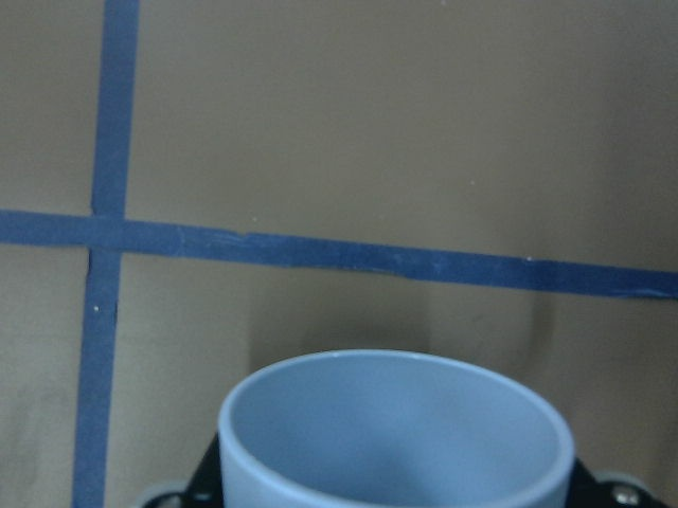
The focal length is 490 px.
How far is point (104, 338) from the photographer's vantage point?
15.2cm

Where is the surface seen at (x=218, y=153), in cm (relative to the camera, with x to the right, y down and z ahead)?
(-3.7, -3.1, 15.0)

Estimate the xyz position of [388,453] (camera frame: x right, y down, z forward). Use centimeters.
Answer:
(1.4, 5.8, 14.4)

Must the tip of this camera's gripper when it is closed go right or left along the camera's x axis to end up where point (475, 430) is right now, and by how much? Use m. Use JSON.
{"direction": "right", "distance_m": 0.025}

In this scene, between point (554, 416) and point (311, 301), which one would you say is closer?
point (554, 416)

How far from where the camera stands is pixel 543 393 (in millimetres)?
161

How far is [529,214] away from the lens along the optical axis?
15.6 cm

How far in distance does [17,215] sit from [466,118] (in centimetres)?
14.0

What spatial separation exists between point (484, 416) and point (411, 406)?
0.067 ft

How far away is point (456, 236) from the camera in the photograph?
0.155m

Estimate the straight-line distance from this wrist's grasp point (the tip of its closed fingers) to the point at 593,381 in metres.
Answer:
0.073

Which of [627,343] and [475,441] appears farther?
[627,343]

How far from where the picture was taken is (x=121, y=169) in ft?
0.488

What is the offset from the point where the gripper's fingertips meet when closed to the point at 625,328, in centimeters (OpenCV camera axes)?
(8.1, -3.4, 0.0)

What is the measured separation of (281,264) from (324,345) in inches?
1.15

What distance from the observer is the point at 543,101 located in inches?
6.07

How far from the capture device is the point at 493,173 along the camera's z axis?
0.155 metres

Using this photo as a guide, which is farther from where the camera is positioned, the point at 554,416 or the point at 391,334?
the point at 391,334

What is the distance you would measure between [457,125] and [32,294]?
14.1 cm

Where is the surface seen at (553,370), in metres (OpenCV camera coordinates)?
(0.070, 0.038, 0.161)

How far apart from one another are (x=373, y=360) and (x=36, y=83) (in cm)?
13.0

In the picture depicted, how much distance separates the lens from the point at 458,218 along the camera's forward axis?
155mm

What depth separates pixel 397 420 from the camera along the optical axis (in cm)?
14.3

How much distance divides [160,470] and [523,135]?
0.156 metres
